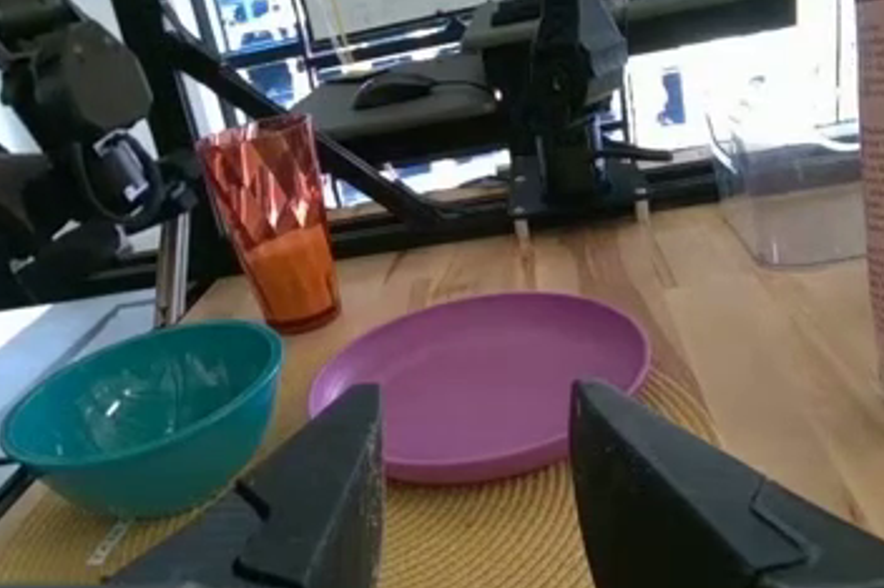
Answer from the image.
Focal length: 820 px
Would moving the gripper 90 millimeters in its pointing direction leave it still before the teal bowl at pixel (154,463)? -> Yes.
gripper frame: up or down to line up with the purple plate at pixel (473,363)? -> Down.
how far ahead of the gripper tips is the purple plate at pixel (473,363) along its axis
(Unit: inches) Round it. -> 14 inches.
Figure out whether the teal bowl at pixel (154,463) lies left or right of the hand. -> Left.
